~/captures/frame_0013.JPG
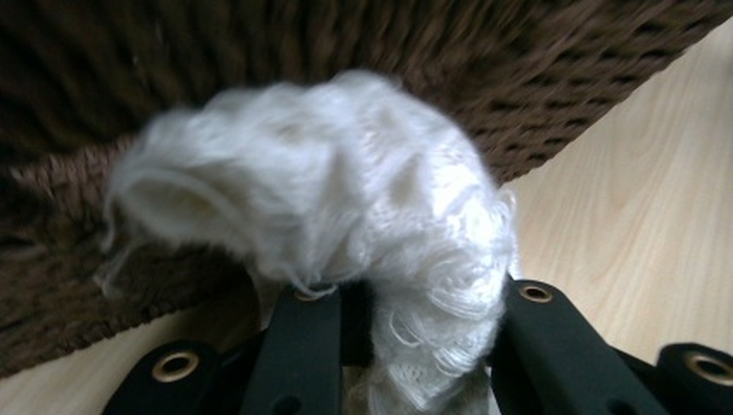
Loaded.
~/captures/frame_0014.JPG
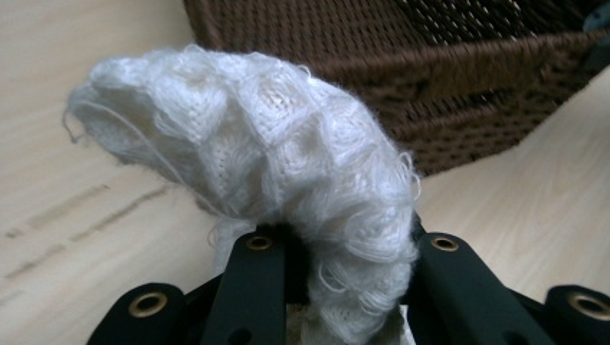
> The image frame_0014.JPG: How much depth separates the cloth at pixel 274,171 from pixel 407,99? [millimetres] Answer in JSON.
{"estimate_mm": 95}
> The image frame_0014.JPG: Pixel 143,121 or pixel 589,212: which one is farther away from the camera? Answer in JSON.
{"estimate": "pixel 589,212"}
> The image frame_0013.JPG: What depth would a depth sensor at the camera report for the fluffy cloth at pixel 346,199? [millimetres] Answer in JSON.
{"estimate_mm": 61}
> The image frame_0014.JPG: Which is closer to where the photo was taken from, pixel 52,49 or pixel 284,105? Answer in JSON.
{"estimate": "pixel 284,105"}
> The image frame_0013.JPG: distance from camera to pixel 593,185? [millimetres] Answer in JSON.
{"estimate_mm": 182}
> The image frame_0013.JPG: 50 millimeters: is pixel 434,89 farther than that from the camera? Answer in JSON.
{"estimate": true}
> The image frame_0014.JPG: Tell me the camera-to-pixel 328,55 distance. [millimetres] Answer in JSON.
{"estimate_mm": 314}
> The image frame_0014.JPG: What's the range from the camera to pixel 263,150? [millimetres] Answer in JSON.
{"estimate_mm": 60}
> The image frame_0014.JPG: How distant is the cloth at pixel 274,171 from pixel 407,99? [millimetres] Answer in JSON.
{"estimate_mm": 117}
